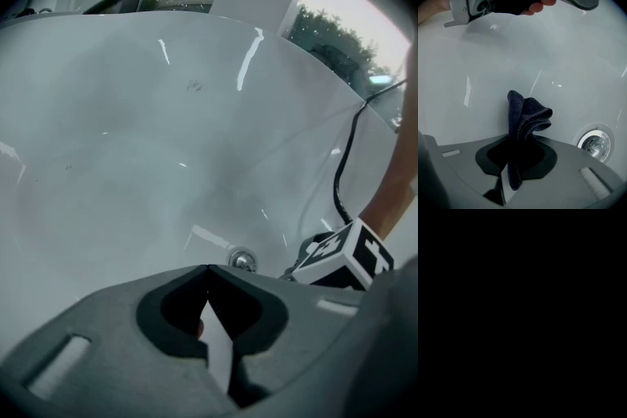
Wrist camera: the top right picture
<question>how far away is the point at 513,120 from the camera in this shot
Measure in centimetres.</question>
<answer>8.8 centimetres</answer>
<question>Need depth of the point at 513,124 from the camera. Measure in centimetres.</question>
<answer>8.6 centimetres</answer>
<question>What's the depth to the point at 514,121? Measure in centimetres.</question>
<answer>8.7 centimetres</answer>
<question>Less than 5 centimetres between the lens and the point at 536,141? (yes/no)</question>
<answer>No</answer>
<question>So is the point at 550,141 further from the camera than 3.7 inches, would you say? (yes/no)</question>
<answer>No</answer>
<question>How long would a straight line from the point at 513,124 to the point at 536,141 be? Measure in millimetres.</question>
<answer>39 millimetres</answer>
